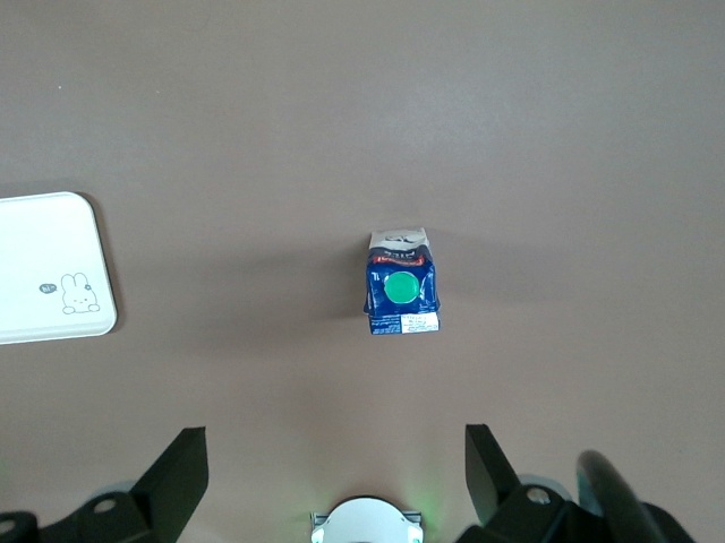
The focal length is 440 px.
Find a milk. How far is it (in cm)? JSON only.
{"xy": [402, 285], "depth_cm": 44.4}
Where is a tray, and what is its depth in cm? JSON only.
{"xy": [51, 272], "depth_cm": 66.1}
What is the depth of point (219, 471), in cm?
73.7
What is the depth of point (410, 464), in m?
0.719
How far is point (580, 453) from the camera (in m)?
0.702
